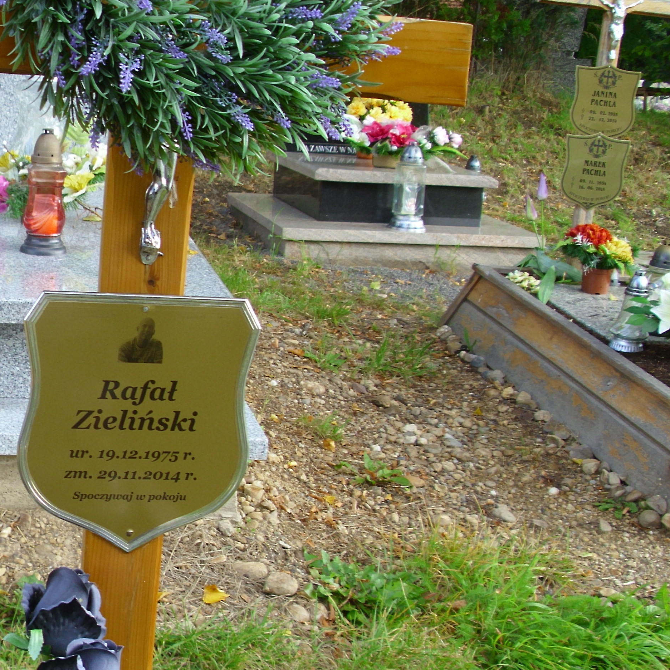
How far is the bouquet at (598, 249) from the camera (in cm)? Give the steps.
Opposite edges: (565, 231), (628, 268)
Actual span ≈ 26.3 cm
Span in the image = √((628 − 565)² + (268 − 231)²) = 73 px
Focal length ≈ 1320 px
Depth = focal length × actual span / span in the image = 1320 × 26.3 / 73 = 475.6 cm
